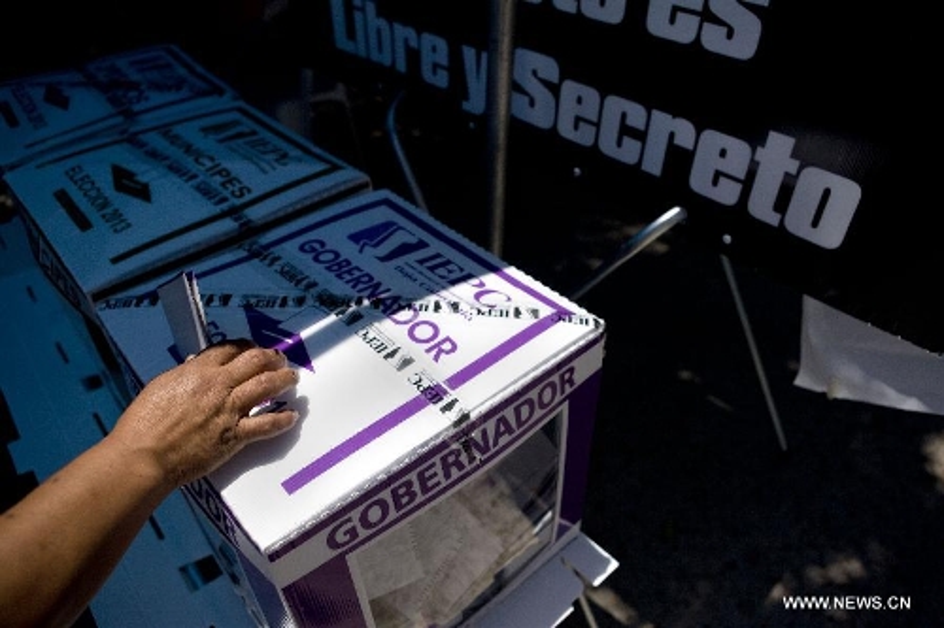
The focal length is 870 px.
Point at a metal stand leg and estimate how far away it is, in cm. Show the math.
Location: (754, 351)
Endpoints: (724, 255), (786, 449)
Size in the image = √((786 - 724)² + (449 - 255)²) = 204 px
Real size ≈ 32.0 cm
Distance = focal length × real size / size in the image = 870 × 32.0 / 204 = 136.5 cm
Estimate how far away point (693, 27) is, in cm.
82.2
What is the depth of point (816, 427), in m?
1.558
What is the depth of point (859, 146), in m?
0.765
